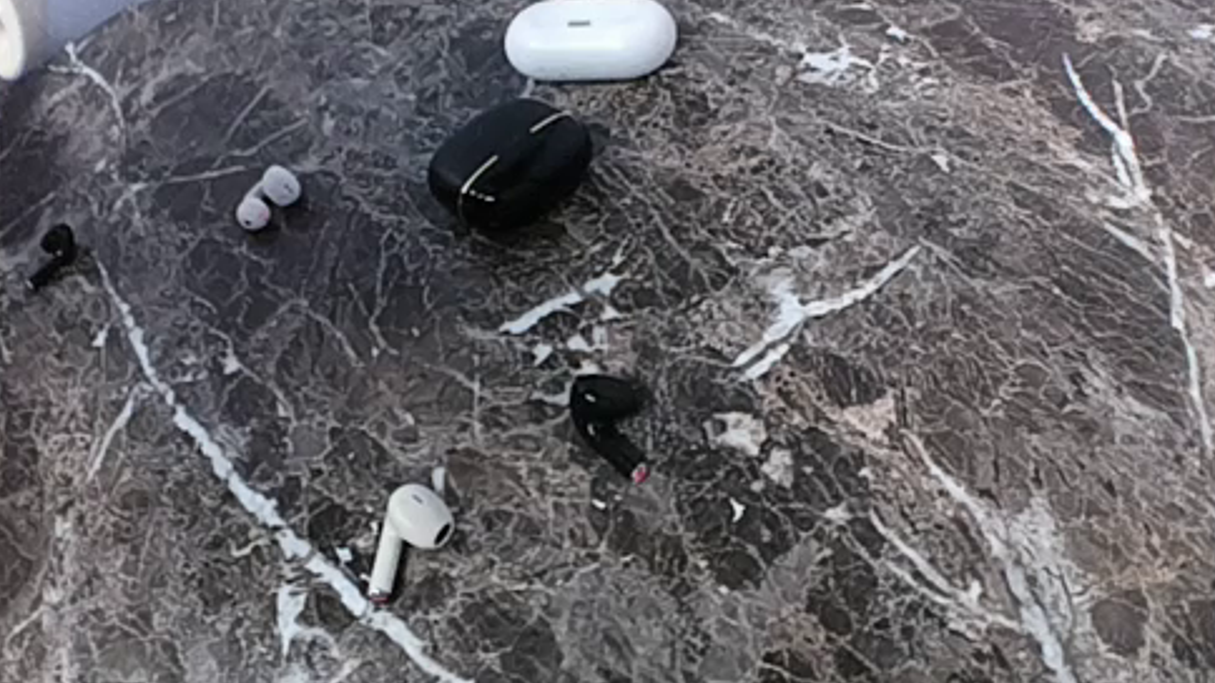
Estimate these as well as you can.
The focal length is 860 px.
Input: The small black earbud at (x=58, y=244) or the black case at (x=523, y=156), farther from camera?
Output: small black earbud
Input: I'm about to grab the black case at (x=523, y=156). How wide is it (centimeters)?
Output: 5.1
